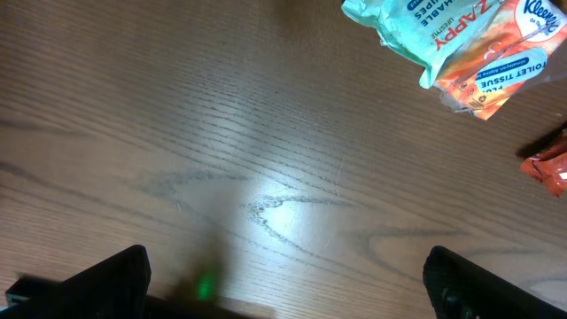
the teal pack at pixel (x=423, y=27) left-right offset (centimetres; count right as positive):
8.3
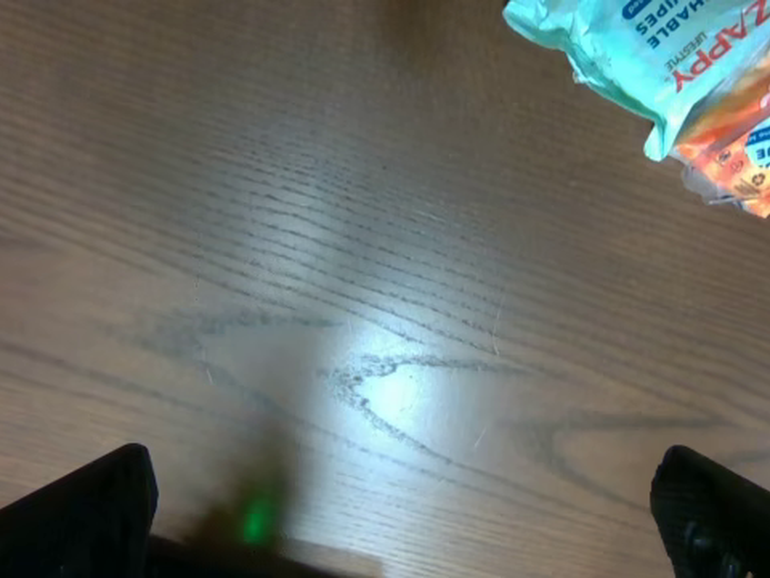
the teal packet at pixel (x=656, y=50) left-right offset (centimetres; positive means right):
8.5
